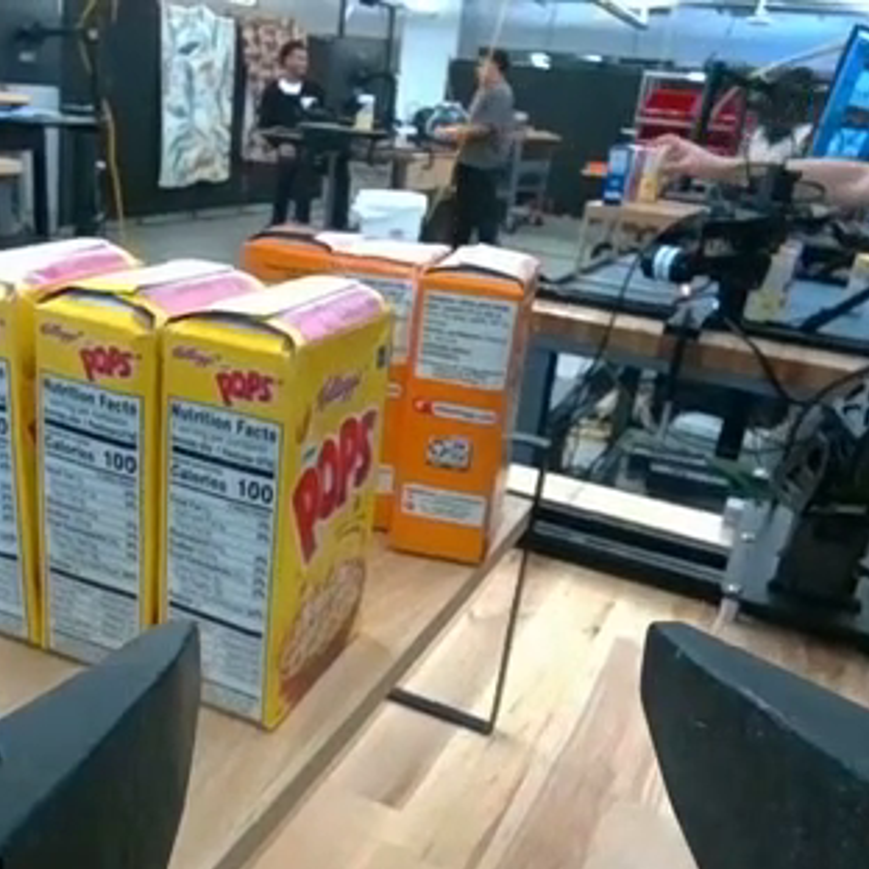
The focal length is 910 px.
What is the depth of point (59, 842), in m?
0.068
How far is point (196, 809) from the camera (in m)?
0.248
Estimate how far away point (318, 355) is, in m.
0.248
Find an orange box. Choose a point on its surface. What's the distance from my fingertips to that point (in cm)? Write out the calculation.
Where the fingertips would meet: pixel (434, 666), depth ≈ 11.0 cm
Orange box: pixel (477, 288), depth ≈ 35.0 cm
Forward = object depth - fingertip depth = 35.0 - 11.0 = 24.0 cm
Right of the fingertips ≈ 3.9 cm
Down from the fingertips ≈ -10.5 cm
Straight-line distance = sqrt(forward^2 + right^2 + down^2) = sqrt(24.0^2 + 3.9^2 + (-10.5)^2) = 26.5 cm
